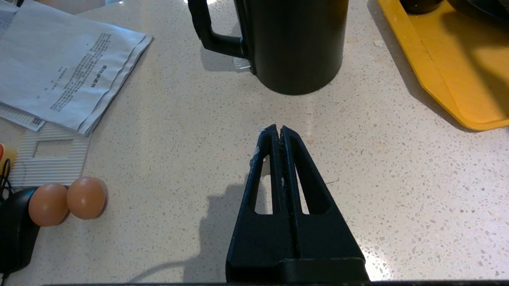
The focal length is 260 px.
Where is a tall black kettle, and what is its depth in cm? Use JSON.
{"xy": [294, 44], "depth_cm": 28.7}
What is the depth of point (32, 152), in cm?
41.6
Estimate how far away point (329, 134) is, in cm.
34.0
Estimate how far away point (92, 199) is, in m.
0.341
